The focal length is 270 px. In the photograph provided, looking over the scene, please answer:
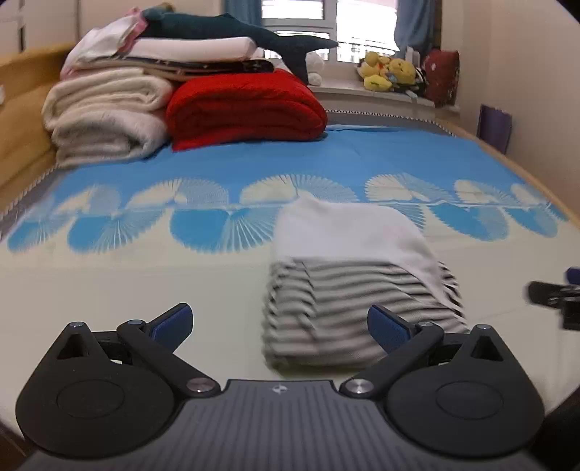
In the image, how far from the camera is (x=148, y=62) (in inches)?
29.45

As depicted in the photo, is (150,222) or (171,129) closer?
(150,222)

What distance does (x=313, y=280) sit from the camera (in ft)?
1.023

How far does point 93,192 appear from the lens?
67.5 centimetres

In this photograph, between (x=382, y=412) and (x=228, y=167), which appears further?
(x=228, y=167)

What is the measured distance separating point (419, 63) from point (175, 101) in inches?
65.98

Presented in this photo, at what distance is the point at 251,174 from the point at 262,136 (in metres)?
0.286

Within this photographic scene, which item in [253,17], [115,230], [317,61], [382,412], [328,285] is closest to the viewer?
[382,412]

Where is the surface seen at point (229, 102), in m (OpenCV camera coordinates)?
(-0.181, -0.467, 0.806)

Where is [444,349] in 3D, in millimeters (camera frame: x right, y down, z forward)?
(58, 39, 79)

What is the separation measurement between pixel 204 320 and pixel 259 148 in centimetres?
69.0

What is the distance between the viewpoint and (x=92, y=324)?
0.332 m

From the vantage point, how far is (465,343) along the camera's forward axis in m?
0.072

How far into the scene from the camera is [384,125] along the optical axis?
1148 mm

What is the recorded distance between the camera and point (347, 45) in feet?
5.717

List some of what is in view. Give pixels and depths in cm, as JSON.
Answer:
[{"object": "red blanket", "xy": [246, 108], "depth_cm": 83.1}, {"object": "plush shark", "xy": [232, 30], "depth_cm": 81.3}, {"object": "small folded garment", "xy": [347, 275], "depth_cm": 32.2}]

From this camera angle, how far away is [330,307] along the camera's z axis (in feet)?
0.940

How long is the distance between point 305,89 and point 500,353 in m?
1.024
